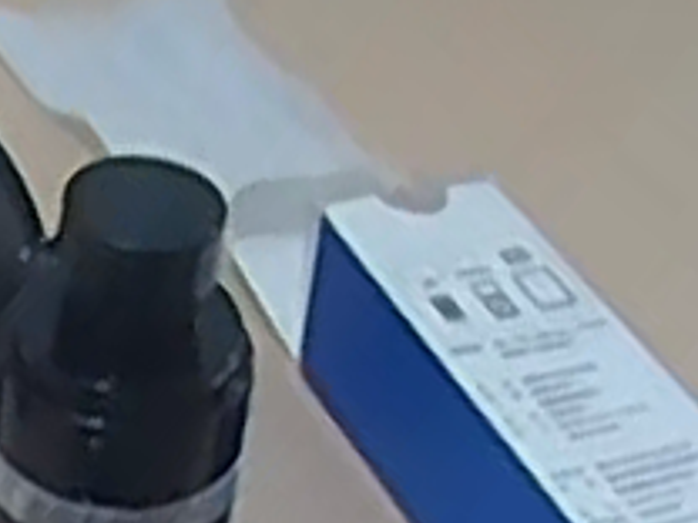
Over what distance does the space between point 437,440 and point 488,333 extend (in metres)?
0.02

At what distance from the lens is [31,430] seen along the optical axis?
0.27 meters

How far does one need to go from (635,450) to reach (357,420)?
75mm

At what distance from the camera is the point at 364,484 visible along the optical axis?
1.417 ft

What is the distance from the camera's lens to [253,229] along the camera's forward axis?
0.48m

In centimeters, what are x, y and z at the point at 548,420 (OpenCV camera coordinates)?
(3.9, 3.1, 38.7)

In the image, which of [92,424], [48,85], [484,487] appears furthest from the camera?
[48,85]

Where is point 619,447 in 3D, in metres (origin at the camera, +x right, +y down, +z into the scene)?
(0.052, 0.036, 0.385)

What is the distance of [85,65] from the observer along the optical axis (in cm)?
55.1

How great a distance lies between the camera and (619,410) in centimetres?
39.4

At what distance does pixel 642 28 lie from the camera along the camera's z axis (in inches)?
39.88

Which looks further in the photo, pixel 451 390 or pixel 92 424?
pixel 451 390

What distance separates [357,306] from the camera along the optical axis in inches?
16.70

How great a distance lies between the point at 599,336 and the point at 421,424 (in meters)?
0.04

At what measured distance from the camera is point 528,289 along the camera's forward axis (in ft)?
1.38

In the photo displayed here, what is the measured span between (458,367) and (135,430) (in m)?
0.14

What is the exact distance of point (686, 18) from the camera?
0.98m

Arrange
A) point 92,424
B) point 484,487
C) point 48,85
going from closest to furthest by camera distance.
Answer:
1. point 92,424
2. point 484,487
3. point 48,85

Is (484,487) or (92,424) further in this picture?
(484,487)

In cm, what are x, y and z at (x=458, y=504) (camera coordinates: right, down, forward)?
(2.2, 4.9, 40.3)

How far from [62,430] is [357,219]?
171 mm

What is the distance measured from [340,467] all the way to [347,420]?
0.035 ft
